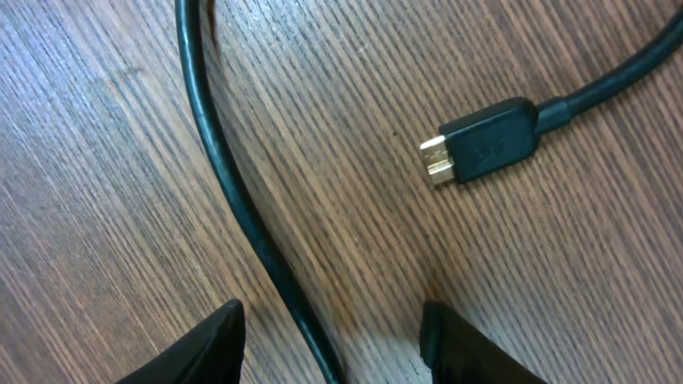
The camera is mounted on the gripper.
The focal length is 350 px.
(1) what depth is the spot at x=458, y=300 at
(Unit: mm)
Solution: Approximately 97 mm.
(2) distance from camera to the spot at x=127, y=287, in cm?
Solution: 10.5 cm from the camera.
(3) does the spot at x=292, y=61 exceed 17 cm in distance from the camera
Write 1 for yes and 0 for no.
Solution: 0
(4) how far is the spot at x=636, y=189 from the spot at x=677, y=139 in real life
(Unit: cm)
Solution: I get 1.5 cm.
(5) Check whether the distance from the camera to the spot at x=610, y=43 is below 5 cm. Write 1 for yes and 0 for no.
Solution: 0
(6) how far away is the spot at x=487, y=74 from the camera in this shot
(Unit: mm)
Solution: About 89 mm from the camera.
